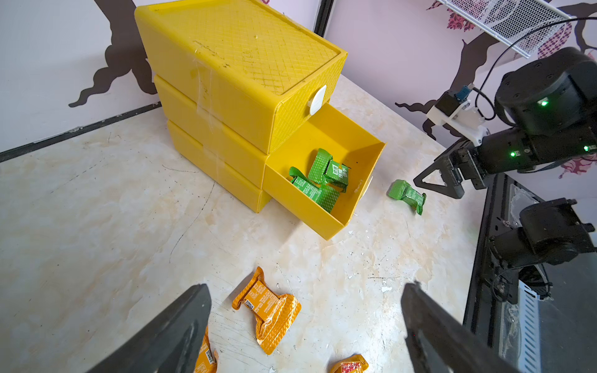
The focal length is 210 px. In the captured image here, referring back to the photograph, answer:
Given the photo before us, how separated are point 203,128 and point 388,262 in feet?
1.245

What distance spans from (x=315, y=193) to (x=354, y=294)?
0.172 meters

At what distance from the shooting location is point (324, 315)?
31.3cm

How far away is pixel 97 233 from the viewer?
0.973 feet

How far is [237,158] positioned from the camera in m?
0.288

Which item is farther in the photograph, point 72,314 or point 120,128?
point 120,128

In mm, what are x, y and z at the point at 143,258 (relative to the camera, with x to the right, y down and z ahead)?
(-223, 106, 294)

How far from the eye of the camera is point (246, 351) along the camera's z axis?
26.8cm

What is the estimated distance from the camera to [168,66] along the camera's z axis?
0.254 metres

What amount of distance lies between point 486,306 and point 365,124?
466 millimetres

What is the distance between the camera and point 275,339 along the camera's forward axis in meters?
0.277

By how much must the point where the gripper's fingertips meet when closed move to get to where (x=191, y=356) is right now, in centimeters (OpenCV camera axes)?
(-4.4, 1.7, -1.2)

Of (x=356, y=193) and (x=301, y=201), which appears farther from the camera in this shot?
(x=356, y=193)

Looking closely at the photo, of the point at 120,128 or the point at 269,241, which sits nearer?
the point at 269,241

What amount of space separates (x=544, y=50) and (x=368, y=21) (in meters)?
0.464

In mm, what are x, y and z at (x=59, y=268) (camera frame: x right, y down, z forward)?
(-309, 108, 267)

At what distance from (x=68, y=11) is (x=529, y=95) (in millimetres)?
647

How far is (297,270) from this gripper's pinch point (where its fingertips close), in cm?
25.9

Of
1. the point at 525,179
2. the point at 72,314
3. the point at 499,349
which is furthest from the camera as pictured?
the point at 525,179

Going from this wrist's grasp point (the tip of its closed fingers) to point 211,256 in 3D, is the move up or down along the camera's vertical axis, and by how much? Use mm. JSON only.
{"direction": "down", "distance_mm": 61}

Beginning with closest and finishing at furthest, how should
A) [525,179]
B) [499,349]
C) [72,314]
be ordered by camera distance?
[72,314] < [499,349] < [525,179]

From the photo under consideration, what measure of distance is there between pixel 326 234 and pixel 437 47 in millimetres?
668

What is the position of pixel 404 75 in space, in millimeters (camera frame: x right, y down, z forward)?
(353, -329, 712)

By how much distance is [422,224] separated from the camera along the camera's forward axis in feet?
1.509

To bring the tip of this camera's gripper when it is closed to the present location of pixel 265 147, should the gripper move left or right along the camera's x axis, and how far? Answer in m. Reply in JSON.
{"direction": "left", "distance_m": 0.042}

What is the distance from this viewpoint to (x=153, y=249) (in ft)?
0.997

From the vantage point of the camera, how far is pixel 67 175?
0.329 metres
